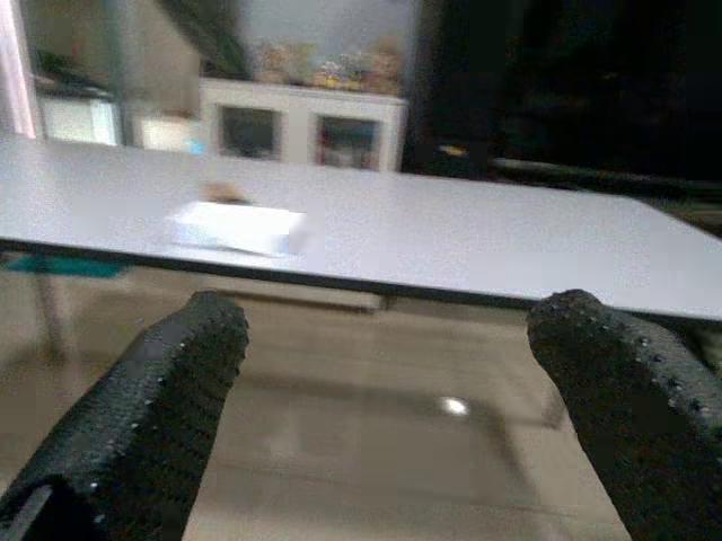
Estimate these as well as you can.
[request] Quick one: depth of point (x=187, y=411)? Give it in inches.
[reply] 2.9 in or so.
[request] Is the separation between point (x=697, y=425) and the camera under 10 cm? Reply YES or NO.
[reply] YES
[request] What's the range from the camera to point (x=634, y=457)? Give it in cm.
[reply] About 7.2 cm from the camera.
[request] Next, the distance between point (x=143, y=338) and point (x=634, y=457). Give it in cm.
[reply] Straight line: 8.2 cm.
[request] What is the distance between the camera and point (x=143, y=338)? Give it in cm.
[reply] Maybe 7.8 cm.
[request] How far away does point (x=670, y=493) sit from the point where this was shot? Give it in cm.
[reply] I'd say 6.6 cm.
